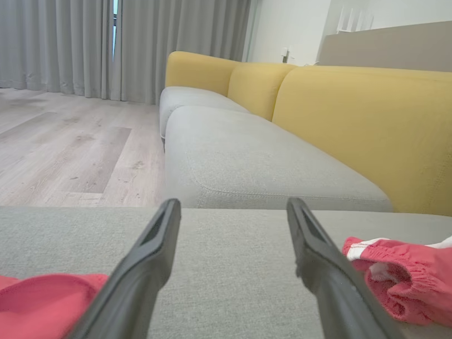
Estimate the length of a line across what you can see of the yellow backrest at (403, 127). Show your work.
Real size ≈ 40.8 cm
Endpoints: (393, 204), (412, 71)
Size in pixels = sqrt((412 - 393)^2 + (204 - 71)^2) = 134 px
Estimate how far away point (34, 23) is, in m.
2.76
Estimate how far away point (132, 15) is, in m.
2.96
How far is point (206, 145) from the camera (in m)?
0.80
